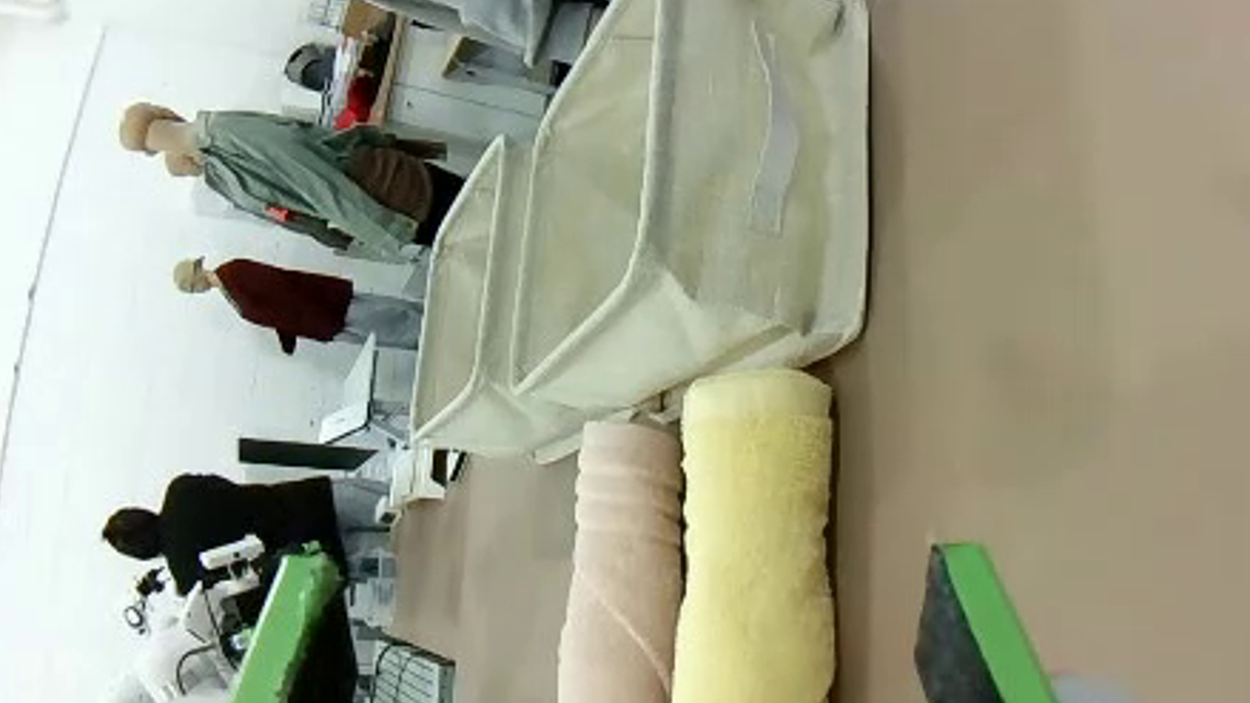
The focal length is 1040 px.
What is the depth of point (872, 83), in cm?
57.1
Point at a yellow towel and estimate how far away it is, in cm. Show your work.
Location: (755, 621)
Endpoints: (687, 577), (826, 586)
Apparent span = sqrt((826 - 687)^2 + (586 - 577)^2) = 139 px
True span ≈ 7.0 cm
Distance = focal length * true span / apparent span = 1040 * 7.0 / 139 = 52.4 cm
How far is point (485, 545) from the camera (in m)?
1.197
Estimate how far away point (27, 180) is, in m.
4.621
